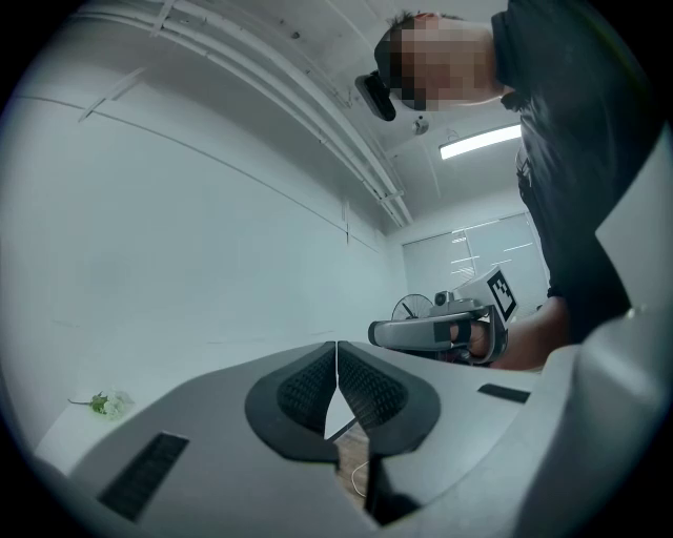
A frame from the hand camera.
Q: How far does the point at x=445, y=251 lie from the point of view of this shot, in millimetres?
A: Roughly 2378 mm from the viewpoint.
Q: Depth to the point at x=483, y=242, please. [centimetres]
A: Estimated at 203 cm.
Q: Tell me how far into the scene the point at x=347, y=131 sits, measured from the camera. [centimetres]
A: It's 121 cm away.
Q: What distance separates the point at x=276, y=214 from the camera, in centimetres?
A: Close to 113 cm.
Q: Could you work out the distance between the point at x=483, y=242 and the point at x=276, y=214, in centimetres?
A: roughly 299 cm
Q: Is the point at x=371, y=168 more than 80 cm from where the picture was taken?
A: yes
